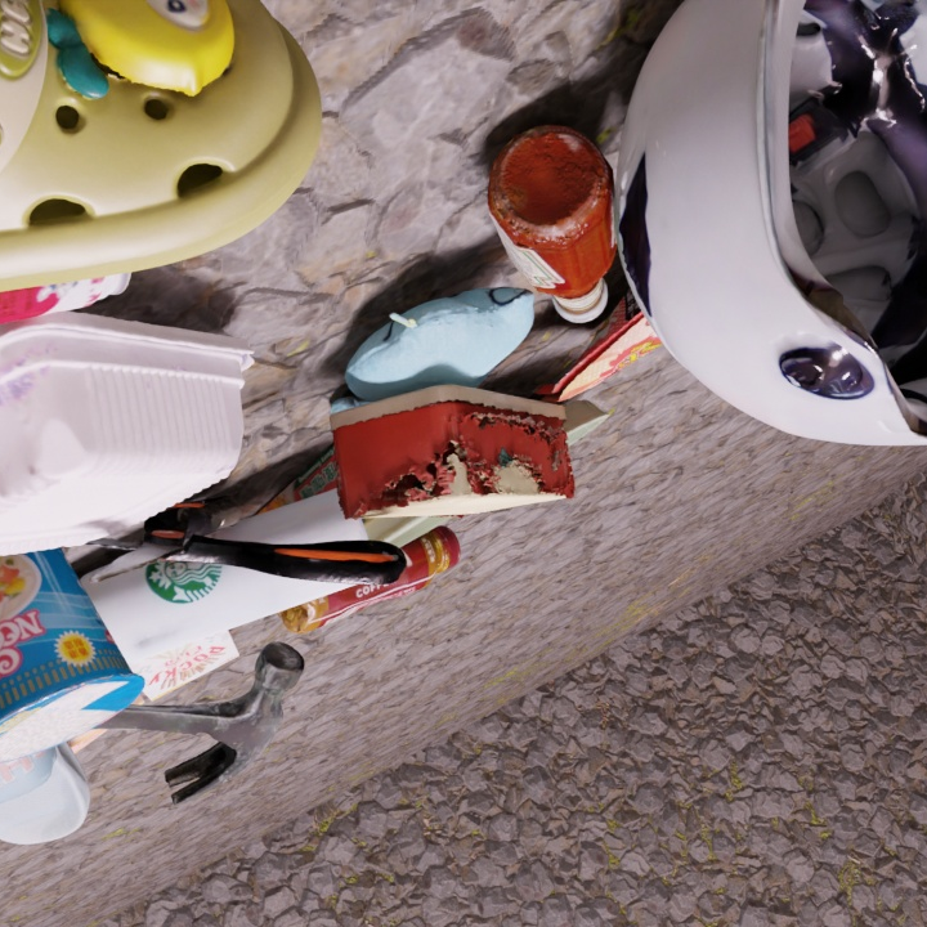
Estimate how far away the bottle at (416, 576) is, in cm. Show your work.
Edge pixels: (290, 631), (458, 539)
True span across the view ~ 16.4 cm
Apparent span = sqrt((458 - 290)**2 + (631 - 539)**2) = 192 px
Focal length ~ 1180 px
Distance from the camera = focal length * true span / apparent span = 1180 * 16.4 / 192 = 100.8 cm
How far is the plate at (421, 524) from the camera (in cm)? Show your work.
Edge pixels: (380, 540), (608, 413)
True span across the view ~ 20.3 cm
Apparent span = sqrt((608 - 380)**2 + (540 - 413)**2) = 261 px
Distance from the camera = focal length * true span / apparent span = 1180 * 20.3 / 261 = 91.8 cm
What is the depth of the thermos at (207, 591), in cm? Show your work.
Edge pixels: (101, 620), (366, 529)
True span across the view ~ 17.9 cm
Apparent span = sqrt((366 - 101)**2 + (620 - 529)**2) = 280 px
Distance from the camera = focal length * true span / apparent span = 1180 * 17.9 / 280 = 75.4 cm
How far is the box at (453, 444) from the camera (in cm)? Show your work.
Edge pixels: (337, 464), (566, 436)
True span across the view ~ 13.9 cm
Apparent span = sqrt((566 - 337)**2 + (464 - 436)**2) = 231 px
Distance from the camera = focal length * true span / apparent span = 1180 * 13.9 / 231 = 71.0 cm
